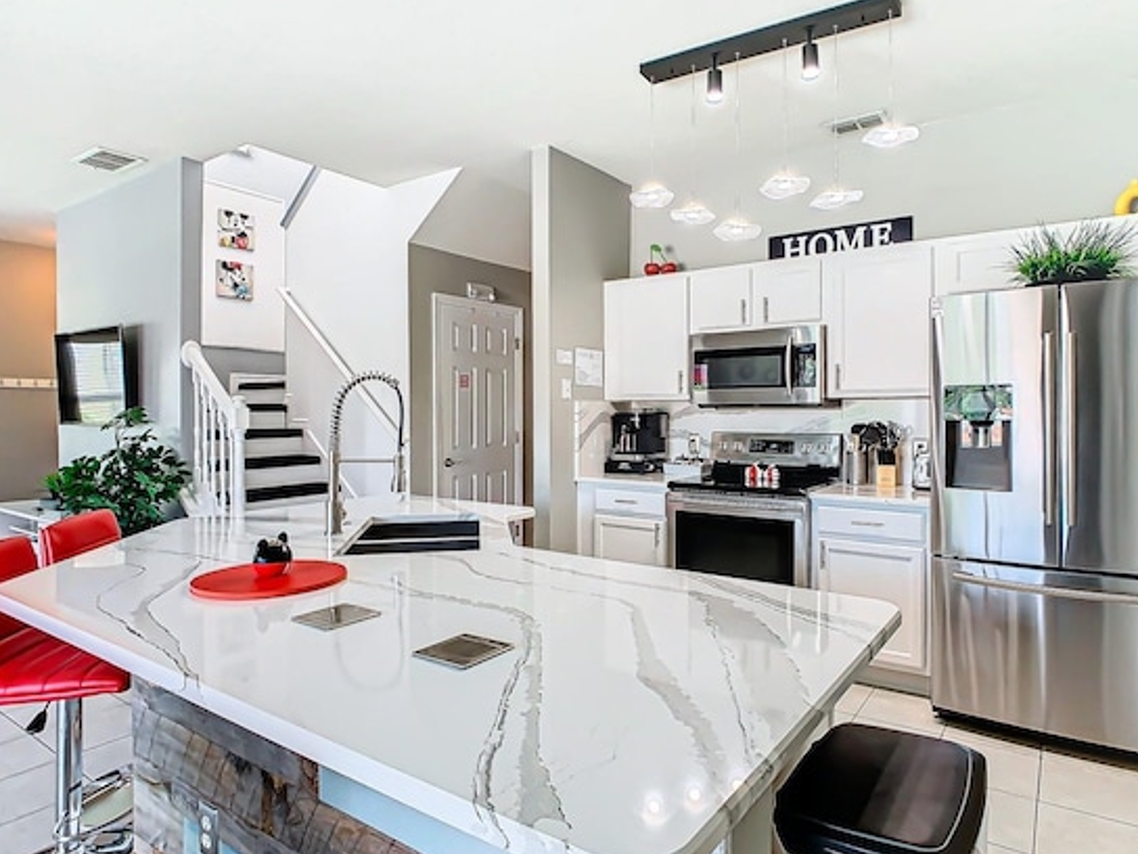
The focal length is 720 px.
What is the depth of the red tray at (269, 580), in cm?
167.3
